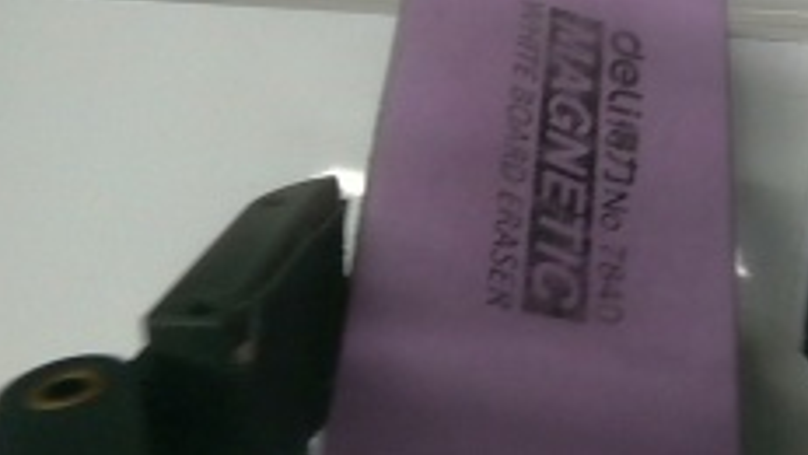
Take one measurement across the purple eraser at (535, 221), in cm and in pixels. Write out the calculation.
Physical size ≈ 4.1 cm
Opposite edges: (364, 205), (733, 240)
Apparent size = √((733 − 364)² + (240 − 205)²) = 371 px
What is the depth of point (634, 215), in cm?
8.4
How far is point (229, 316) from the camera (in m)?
0.061
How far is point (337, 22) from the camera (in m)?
0.178
